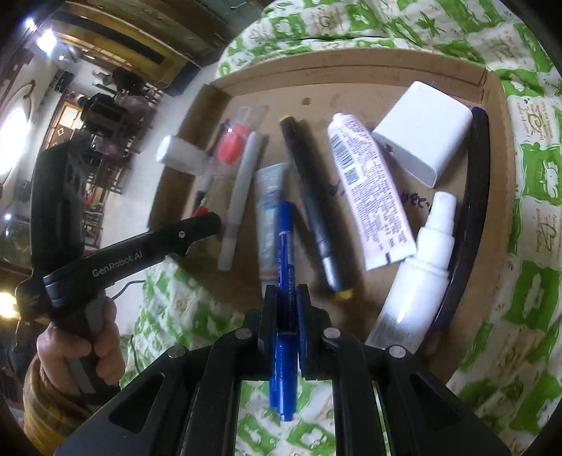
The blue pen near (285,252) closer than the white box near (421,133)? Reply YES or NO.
NO
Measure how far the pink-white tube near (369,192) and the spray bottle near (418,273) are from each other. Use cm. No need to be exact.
5 centimetres
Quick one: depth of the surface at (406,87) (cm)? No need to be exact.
12 centimetres
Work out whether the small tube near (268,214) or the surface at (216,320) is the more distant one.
the surface at (216,320)
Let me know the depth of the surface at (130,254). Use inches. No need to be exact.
4 inches
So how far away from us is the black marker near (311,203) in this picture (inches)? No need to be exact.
5 inches
